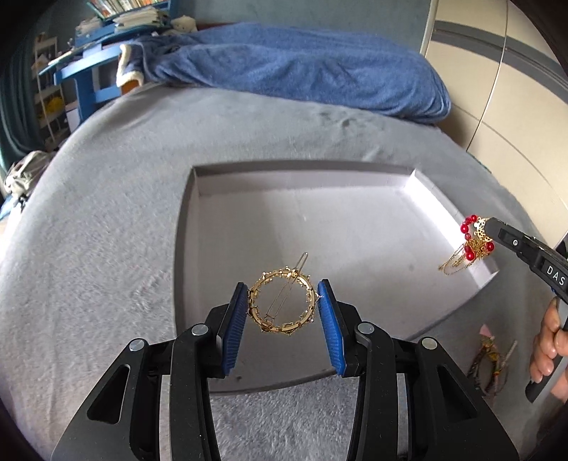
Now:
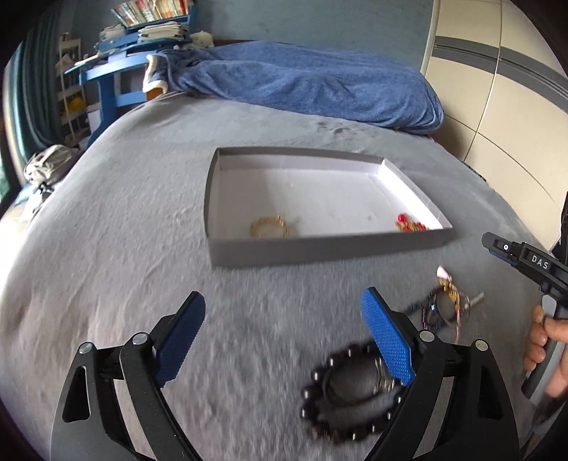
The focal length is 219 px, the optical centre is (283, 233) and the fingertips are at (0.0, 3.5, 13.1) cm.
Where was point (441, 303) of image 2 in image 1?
[481, 369]
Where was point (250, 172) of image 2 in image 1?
[244, 197]
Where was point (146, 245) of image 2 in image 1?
[109, 347]
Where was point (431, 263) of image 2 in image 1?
[474, 319]
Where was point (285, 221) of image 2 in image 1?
[305, 277]
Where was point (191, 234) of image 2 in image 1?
[167, 328]
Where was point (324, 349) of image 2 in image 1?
out of view
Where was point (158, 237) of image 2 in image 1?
[122, 332]
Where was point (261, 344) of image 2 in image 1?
out of view
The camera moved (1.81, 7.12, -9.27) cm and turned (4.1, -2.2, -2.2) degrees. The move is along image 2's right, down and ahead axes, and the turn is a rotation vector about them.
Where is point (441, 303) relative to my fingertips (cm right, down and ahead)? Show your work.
Match in image 1: (481, 369)
Lens distortion: too large to triangulate
Estimated depth ≈ 18.7 cm
Right of the camera ≈ 17.4 cm
Down from the camera ≈ 7.7 cm
From the fingertips = (right, down, depth) - fingertips = (17.4, 7.7, 18.7) - (0.0, 3.5, 13.1) = (17.4, 4.2, 5.6) cm
Between the fingers? no
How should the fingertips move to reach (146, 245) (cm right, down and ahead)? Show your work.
Match in image 1: (109, 347)
Lens distortion: too large to triangulate
Estimated depth ≈ 19.4 cm
Right of the camera ≈ -14.2 cm
Down from the camera ≈ 1.3 cm
From the fingertips = (right, down, depth) - fingertips = (-14.2, 1.3, 19.4) - (0.0, 3.5, 13.1) = (-14.2, -2.2, 6.3) cm
Between the fingers? no
